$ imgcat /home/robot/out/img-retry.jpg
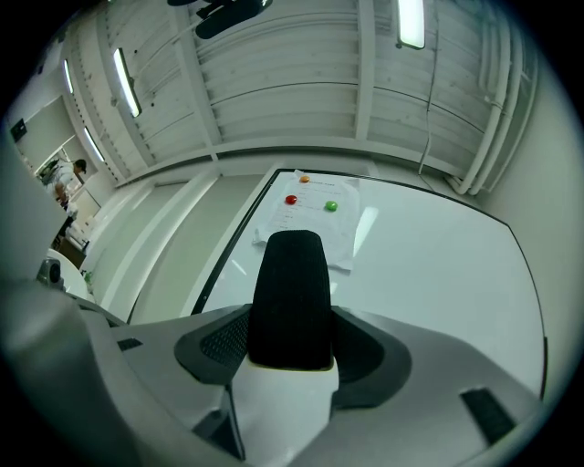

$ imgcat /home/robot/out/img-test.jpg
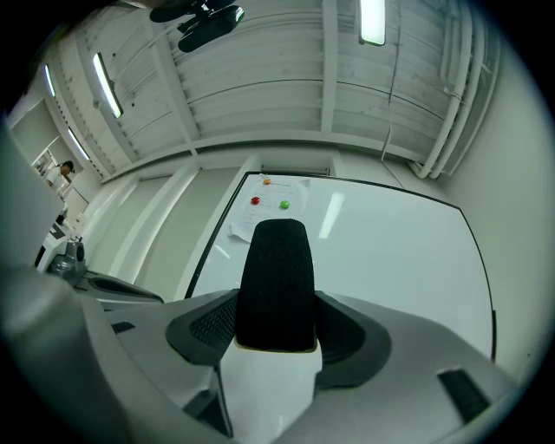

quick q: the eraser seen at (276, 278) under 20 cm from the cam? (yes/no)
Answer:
Yes
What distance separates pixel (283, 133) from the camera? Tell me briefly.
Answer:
Estimated at 125.3 cm.
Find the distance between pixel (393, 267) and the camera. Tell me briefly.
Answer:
Somewhere near 26.8 cm.
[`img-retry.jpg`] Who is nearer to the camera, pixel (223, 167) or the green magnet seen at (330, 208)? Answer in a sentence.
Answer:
The green magnet seen at (330, 208) is closest.
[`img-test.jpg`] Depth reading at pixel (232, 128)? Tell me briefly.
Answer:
Somewhere near 146.0 cm.
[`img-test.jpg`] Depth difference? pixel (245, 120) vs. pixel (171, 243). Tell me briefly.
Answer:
33.4 cm, approximately.
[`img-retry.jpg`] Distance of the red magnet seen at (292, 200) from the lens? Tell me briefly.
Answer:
34.4 cm, roughly.
